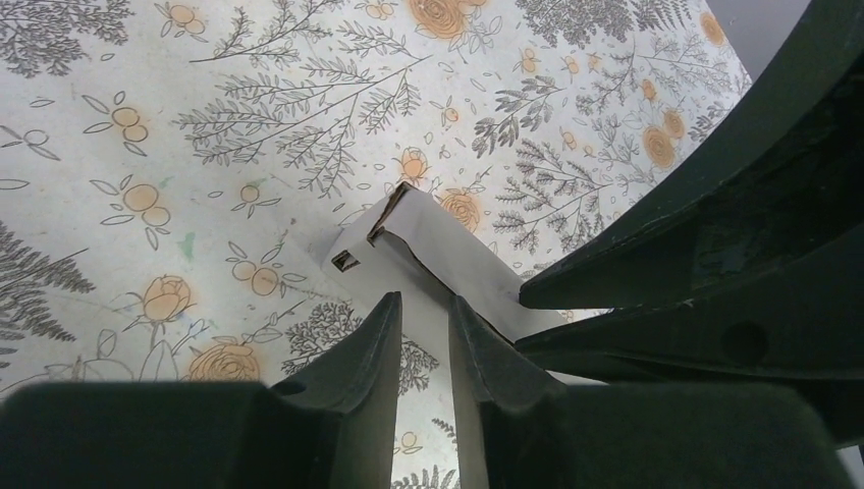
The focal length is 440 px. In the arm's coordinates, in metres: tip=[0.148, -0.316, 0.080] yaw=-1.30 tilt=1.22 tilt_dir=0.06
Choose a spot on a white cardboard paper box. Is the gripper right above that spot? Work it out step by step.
White cardboard paper box: at (406, 250)
Spot straight below the gripper: (424, 305)
Offset right in the picture ~ -0.011 m
Offset up in the picture ~ 0.017 m
Picture right, in the arm's axes = (cos(yaw), sin(yaw)) = (cos(-1.30), sin(-1.30)) = (0.267, -0.964)
Picture up, in the arm's axes = (-sin(yaw), cos(yaw)) = (0.964, 0.267)
Move = offset right * picture right + offset up * picture up = -0.011 * (0.267, -0.964) + 0.017 * (0.964, 0.267) = (0.013, 0.015) m
New position = tip + move = (0.148, -0.316) + (0.013, 0.015) = (0.161, -0.301) m
Distance to move = sqrt(0.013**2 + 0.015**2) = 0.01985 m
Lined up (within 0.02 m)? 0.01985 < 0.02, so yes
